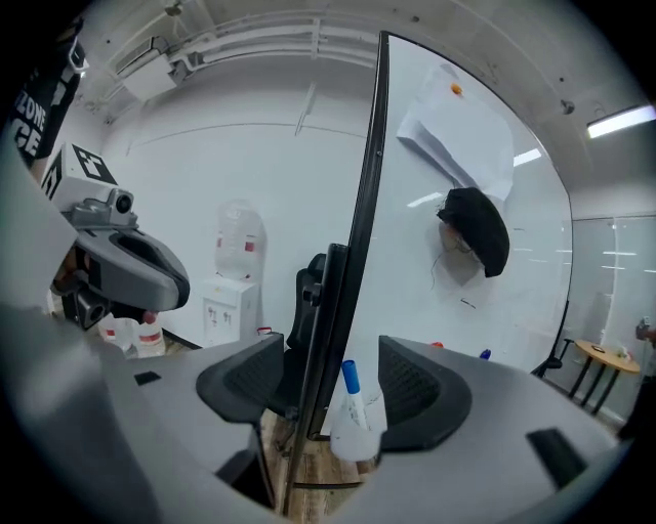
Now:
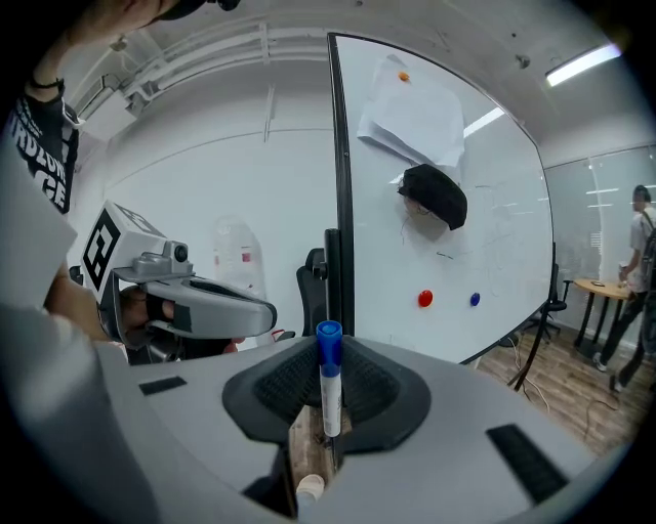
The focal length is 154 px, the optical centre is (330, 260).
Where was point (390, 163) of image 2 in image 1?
[429, 177]
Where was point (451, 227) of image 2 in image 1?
[488, 273]
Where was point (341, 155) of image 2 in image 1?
[373, 154]
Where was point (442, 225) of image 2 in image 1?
[475, 268]
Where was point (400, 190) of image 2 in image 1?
[440, 214]
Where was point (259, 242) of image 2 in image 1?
[267, 234]
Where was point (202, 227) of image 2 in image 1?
[214, 206]
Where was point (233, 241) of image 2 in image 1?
[240, 227]
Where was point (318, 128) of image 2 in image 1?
[352, 133]
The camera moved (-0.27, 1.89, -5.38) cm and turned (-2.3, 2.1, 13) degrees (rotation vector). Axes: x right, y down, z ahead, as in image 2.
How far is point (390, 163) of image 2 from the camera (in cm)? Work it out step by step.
Match in image 1: (429, 177)
Lens distortion: too large to triangulate
Depth: about 21.6 cm
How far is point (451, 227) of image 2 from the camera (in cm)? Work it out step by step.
Match in image 1: (488, 273)
Lens distortion: too large to triangulate
Depth: about 19.4 cm
